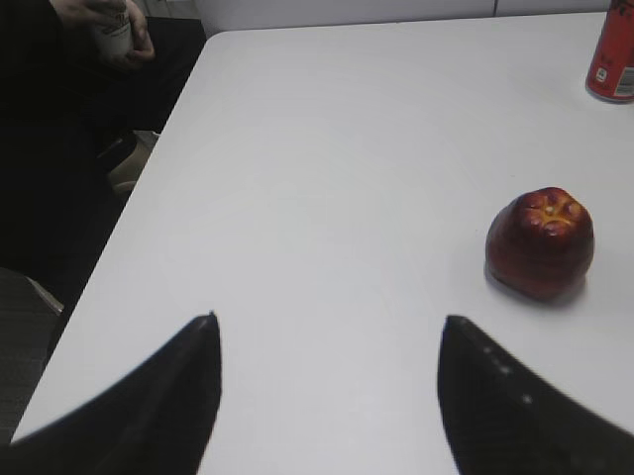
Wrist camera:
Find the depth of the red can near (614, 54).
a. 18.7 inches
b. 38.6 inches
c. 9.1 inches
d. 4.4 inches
a
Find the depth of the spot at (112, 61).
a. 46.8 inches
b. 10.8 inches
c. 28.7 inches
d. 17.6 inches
c
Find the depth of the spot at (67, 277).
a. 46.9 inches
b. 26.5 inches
b
